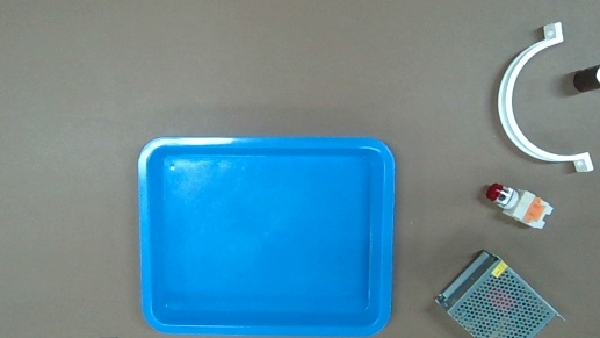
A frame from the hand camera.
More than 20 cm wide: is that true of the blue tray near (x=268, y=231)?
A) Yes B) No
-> A
